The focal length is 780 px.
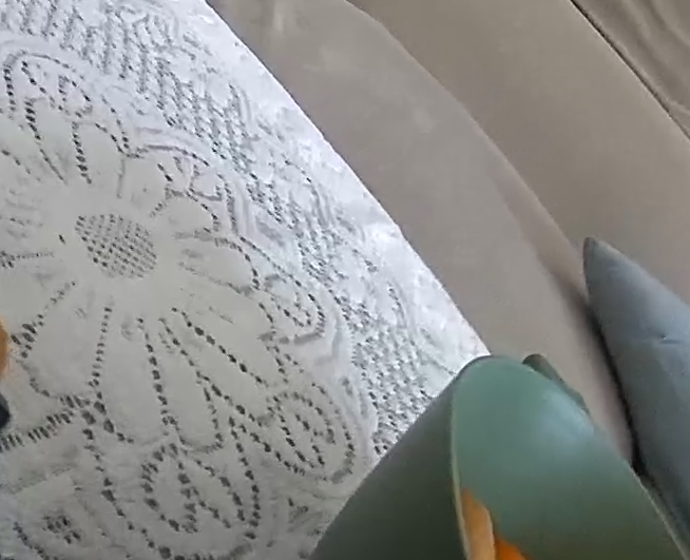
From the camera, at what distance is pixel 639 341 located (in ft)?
2.325

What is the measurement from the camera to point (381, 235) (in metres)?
0.480

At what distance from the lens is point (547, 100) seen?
119.3 cm

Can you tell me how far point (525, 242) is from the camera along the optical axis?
2.443ft

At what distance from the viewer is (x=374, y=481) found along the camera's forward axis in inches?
6.99

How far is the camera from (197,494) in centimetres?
21.2

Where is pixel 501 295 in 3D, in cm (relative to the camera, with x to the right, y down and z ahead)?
(12.2, 1.0, 60.9)

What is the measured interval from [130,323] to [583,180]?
41.16 inches

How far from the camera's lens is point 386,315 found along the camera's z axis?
15.92 inches

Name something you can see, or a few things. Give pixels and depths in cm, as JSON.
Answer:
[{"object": "green bowl", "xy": [405, 532], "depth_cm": 14.6}]

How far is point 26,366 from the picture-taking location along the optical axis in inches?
7.66

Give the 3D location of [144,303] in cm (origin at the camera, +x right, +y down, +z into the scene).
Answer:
(-6.5, 0.7, 25.1)

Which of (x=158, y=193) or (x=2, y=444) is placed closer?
(x=2, y=444)

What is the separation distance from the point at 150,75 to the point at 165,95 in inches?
0.58

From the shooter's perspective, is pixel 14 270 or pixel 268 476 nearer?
pixel 14 270

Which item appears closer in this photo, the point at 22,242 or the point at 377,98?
the point at 22,242

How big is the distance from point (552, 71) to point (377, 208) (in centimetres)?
80.7

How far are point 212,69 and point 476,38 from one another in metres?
0.851
